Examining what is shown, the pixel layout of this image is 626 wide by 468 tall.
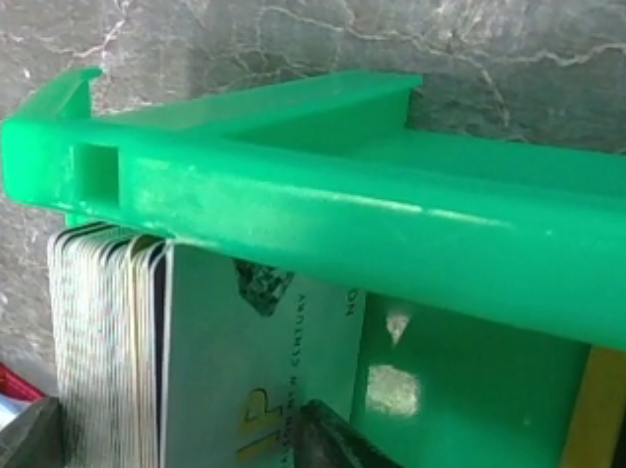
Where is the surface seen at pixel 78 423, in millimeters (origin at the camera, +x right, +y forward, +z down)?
(-41, 128, 33)

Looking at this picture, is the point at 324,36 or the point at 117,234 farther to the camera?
the point at 324,36

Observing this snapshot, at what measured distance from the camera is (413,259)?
77 millimetres

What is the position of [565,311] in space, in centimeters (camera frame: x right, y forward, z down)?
(2.2, 7.1, 0.7)

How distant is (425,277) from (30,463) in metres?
0.07

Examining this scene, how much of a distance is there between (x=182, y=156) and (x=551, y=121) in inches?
2.89

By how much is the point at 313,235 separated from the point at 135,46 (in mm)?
113

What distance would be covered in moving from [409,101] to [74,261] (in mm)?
69

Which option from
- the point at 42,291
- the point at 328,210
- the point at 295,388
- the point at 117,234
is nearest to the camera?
the point at 328,210

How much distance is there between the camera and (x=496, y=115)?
0.14m

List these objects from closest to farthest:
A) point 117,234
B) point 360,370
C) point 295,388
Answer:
point 117,234, point 295,388, point 360,370

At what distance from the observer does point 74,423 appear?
5.06 inches

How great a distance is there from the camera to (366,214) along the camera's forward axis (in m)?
0.08

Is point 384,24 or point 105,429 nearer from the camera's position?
point 105,429

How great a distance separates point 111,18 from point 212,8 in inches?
1.13

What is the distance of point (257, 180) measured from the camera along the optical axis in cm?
8.5

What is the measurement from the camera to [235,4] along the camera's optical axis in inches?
6.42

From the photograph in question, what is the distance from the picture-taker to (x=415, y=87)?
148 mm

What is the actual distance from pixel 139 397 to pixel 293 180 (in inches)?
2.08

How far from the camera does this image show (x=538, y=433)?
0.15 m

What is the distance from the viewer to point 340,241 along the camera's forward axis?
8.1cm

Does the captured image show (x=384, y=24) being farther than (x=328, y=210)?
Yes

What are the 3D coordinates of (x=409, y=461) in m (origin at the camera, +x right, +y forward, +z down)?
(0.020, 0.162, 0.047)
